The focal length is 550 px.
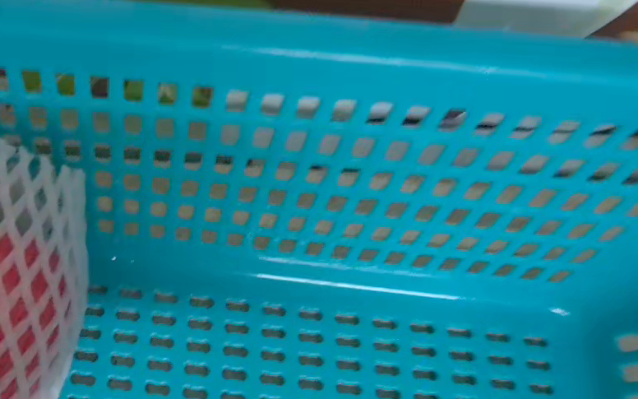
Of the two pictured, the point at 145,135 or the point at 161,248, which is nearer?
the point at 145,135

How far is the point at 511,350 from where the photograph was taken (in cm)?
26.0

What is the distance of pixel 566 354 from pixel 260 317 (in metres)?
0.124

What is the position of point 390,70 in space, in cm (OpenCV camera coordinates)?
(1.7, -3.3, 17.3)

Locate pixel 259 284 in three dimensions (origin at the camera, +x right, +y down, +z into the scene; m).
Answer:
(-0.026, 0.034, 0.238)

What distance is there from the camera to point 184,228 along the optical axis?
21.5cm

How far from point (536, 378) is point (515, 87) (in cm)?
12.6

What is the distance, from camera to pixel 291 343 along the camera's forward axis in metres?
0.233

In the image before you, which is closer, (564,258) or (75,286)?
(75,286)

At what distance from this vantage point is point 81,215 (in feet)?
0.584

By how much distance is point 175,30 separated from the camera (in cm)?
15.6

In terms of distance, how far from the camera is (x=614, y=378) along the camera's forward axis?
10.02 inches

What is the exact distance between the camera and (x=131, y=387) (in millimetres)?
205

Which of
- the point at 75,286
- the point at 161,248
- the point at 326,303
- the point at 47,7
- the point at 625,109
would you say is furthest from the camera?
the point at 326,303

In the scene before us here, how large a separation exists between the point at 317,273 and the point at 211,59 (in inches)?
4.32

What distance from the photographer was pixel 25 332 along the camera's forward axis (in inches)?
5.72

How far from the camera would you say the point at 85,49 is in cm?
15.0

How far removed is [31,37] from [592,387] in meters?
0.243

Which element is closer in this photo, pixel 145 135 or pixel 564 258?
pixel 145 135

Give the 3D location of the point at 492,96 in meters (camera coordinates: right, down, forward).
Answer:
(0.044, -0.026, 0.185)

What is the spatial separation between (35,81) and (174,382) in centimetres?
12.0

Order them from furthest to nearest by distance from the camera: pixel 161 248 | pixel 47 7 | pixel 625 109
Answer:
pixel 161 248
pixel 625 109
pixel 47 7

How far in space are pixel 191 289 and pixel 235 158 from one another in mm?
66
